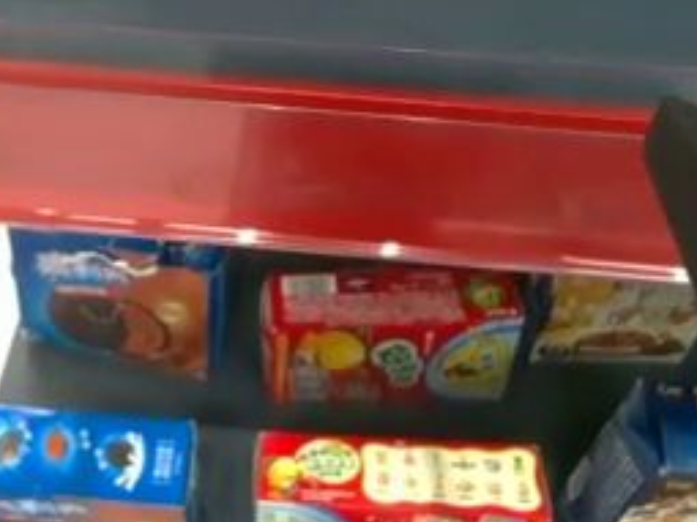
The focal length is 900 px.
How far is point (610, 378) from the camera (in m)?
0.60
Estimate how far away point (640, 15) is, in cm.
21.5
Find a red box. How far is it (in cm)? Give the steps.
Position in the image: (389, 504)
Edge pixels: (256, 498), (551, 514)
Apparent size = sqrt((551 - 256)^2 + (514 - 498)^2) = 295 px
True size: about 15.7 cm
Depth = focal length * true size / apparent size = 900 * 15.7 / 295 = 47.9 cm
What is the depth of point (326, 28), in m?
0.21
